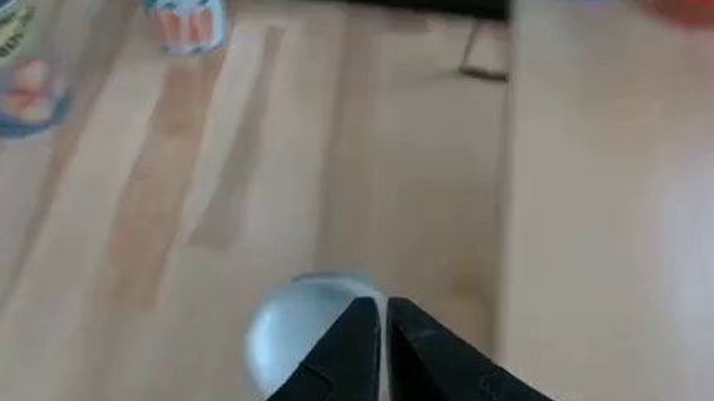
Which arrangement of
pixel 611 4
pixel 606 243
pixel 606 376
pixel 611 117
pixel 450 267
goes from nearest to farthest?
pixel 606 376 < pixel 606 243 < pixel 611 117 < pixel 611 4 < pixel 450 267

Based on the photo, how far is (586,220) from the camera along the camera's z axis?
0.707 feet

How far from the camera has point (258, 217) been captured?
1.223ft

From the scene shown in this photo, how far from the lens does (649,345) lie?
7.28 inches

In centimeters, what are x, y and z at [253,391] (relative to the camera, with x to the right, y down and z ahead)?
(-5.9, 10.9, 30.0)

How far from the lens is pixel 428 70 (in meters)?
0.486

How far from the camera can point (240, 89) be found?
0.446 metres

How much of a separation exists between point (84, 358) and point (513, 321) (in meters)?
0.245

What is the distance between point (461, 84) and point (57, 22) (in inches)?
13.97

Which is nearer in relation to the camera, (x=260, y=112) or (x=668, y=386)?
(x=668, y=386)

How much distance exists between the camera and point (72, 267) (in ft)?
1.095

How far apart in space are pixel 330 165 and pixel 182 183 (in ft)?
0.354

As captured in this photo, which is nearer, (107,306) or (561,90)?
(561,90)

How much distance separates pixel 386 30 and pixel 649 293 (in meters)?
0.376

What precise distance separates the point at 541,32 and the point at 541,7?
0.073 ft

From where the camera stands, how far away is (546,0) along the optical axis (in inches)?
12.01

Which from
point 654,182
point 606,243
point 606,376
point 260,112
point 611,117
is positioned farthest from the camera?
point 260,112

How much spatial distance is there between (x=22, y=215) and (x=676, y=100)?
1.278ft

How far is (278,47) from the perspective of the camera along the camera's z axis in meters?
0.483

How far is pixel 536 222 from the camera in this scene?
21.2cm

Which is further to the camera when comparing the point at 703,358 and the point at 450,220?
the point at 450,220

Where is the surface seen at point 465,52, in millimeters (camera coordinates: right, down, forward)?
(98, -134, 505)

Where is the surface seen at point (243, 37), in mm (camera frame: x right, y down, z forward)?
(-100, -143, 486)
